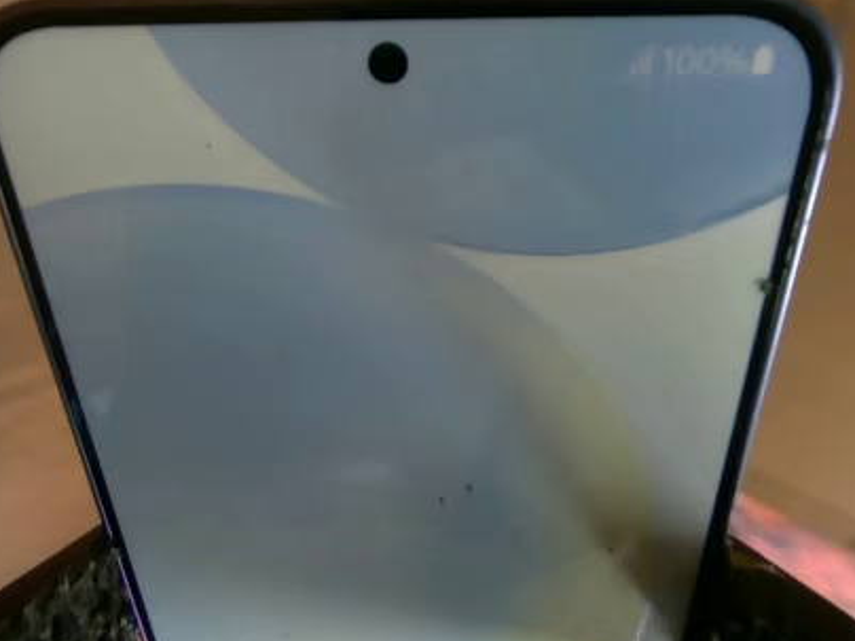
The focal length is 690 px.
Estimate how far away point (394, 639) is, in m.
0.09
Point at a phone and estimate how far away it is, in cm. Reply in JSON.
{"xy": [409, 214], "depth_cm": 6.4}
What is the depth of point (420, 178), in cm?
6.3
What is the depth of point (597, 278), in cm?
6.6
